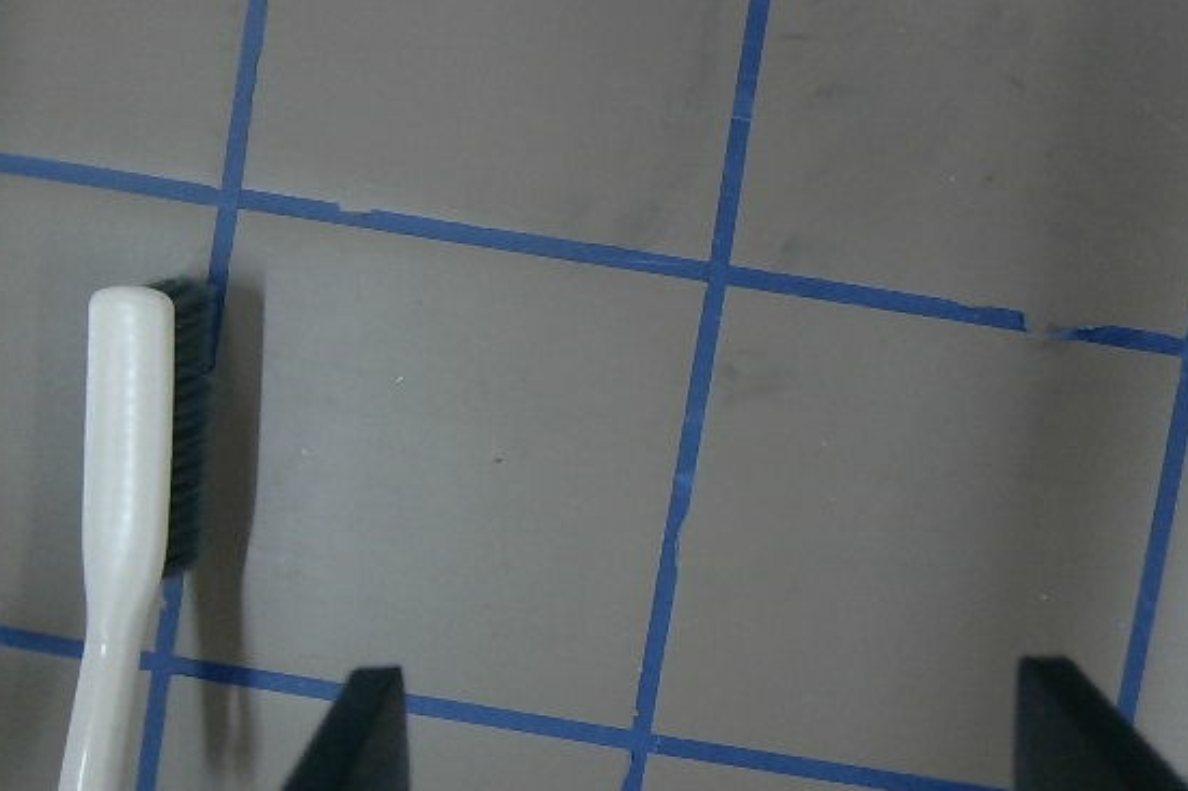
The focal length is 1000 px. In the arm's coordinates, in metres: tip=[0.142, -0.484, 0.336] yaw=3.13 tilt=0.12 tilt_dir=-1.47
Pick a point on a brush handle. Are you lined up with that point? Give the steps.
Brush handle: pixel (128, 423)
Where the gripper would land: (671, 456)
Offset right in the image ≈ -0.242 m
Offset up in the image ≈ 0.025 m
Image right, in the arm's axes = (cos(yaw), sin(yaw)) = (cos(3.13), sin(3.13)) = (-1.000, 0.012)
Image up, in the arm's axes = (-sin(yaw), cos(yaw)) = (-0.012, -1.000)
Move = offset right * image right + offset up * image up = -0.242 * (-1.000, 0.012) + 0.025 * (-0.012, -1.000) = (0.242, -0.028) m
Goal = tip + move = (0.142, -0.484) + (0.242, -0.028) = (0.384, -0.512) m
Distance to move = sqrt(0.242^2 + (-0.028)^2) = 0.244 m
Lined up (within 0.02 m)? 0.244 >= 0.02, so no
